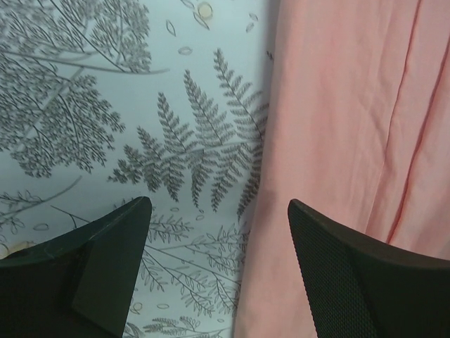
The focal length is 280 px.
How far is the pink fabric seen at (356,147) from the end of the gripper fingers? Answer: roughly 10.8 centimeters
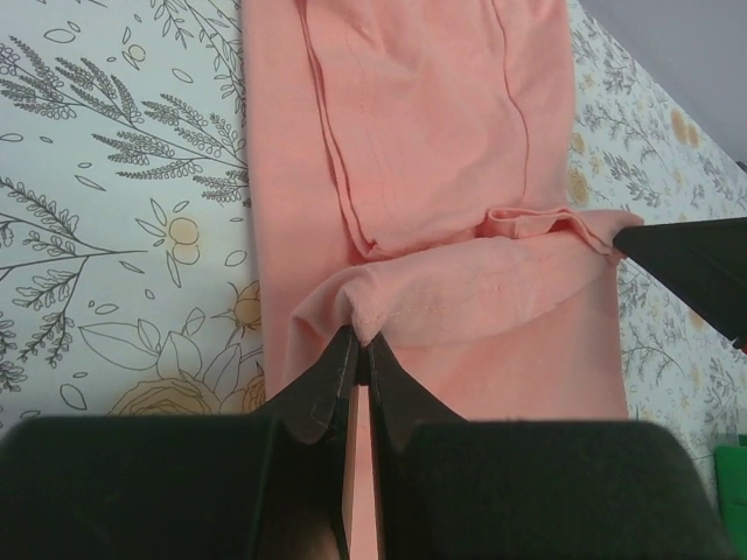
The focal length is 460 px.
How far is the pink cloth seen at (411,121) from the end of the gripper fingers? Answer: roughly 13.6 centimeters
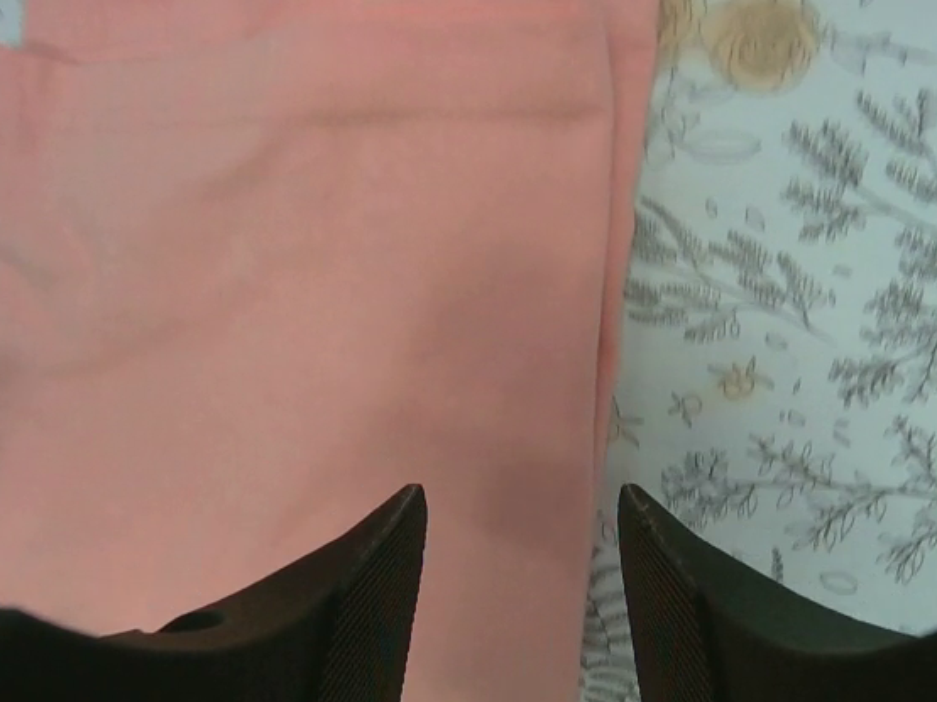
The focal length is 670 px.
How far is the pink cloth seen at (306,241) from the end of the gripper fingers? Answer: roughly 11.4 centimeters
